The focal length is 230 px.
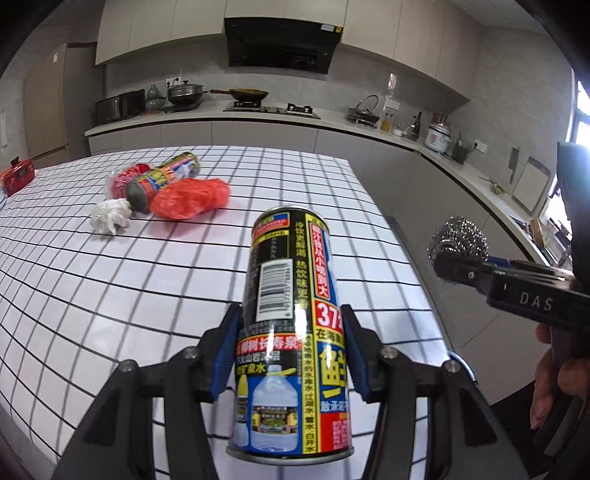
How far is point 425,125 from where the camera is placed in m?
1.74

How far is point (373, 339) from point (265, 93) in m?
1.87

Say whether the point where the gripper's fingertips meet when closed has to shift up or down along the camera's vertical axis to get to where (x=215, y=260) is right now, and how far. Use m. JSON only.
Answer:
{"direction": "up", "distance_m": 0.026}

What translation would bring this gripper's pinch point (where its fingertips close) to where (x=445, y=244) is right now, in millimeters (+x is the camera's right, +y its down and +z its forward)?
(112, -40, 2)

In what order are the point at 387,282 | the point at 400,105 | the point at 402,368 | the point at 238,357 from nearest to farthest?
the point at 402,368
the point at 238,357
the point at 387,282
the point at 400,105

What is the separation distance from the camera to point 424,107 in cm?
161.4

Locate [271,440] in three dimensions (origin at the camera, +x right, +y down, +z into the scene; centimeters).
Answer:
(-0.5, 6.4, 5.7)

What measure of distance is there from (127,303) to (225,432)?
0.14 m

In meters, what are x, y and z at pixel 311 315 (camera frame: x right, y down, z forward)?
(0.010, 0.026, 0.090)

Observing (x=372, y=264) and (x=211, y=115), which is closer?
(x=372, y=264)

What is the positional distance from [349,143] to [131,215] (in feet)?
5.13

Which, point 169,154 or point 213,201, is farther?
point 169,154

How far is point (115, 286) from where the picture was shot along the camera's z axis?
17.7 centimetres

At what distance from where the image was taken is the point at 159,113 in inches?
53.93

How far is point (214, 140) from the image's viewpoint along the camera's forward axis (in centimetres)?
143.3

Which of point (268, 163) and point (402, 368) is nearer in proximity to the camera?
point (402, 368)

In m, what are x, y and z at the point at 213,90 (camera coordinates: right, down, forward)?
(-0.537, -1.168, 1.263)

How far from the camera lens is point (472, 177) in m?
1.15

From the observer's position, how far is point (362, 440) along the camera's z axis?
11.2 cm

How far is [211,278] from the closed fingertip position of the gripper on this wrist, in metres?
0.10

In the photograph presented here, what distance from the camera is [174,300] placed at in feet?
0.59

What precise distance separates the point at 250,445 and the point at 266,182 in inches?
14.60

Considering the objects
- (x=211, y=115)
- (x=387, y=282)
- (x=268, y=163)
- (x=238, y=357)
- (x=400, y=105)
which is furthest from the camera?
(x=400, y=105)

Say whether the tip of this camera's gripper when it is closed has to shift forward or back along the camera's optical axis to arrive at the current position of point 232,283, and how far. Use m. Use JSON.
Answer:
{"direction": "forward", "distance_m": 0.077}

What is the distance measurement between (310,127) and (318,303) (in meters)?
1.58

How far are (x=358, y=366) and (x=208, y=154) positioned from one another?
0.52m

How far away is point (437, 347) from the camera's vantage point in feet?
0.57
